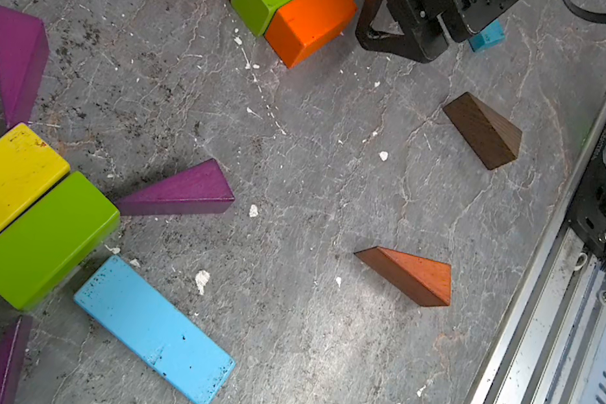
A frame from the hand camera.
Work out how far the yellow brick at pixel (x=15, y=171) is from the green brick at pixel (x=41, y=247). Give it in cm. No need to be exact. 4 cm
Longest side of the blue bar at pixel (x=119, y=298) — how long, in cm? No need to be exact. 9 cm
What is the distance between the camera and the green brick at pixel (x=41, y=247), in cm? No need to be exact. 20 cm
